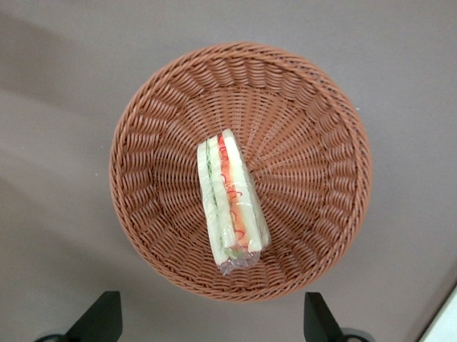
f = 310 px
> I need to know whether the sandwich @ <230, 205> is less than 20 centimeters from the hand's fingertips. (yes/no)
Yes.
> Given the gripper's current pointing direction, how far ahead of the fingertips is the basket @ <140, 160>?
8.9 inches.
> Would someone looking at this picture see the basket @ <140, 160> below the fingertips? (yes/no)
No.
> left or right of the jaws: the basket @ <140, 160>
Left.
